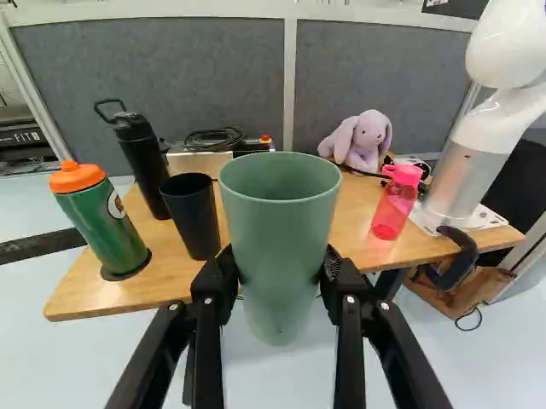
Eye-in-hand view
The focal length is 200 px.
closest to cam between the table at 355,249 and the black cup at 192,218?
The black cup is closer.
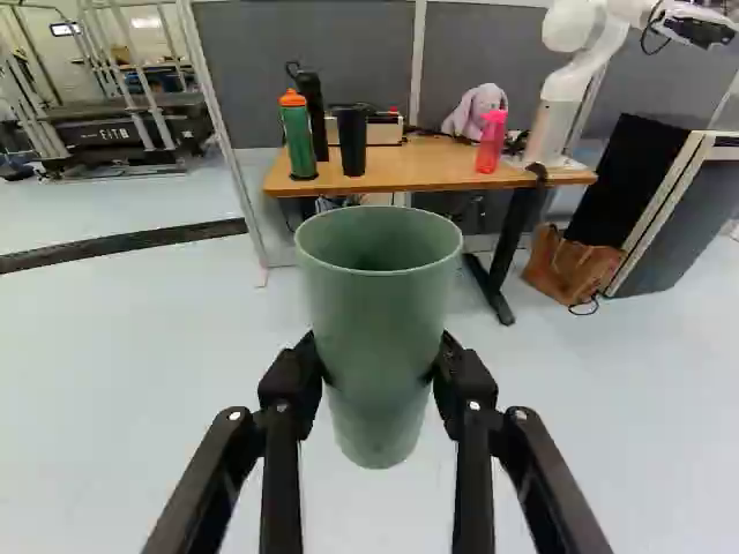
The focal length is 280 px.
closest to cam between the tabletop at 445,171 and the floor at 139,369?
The tabletop is closer.
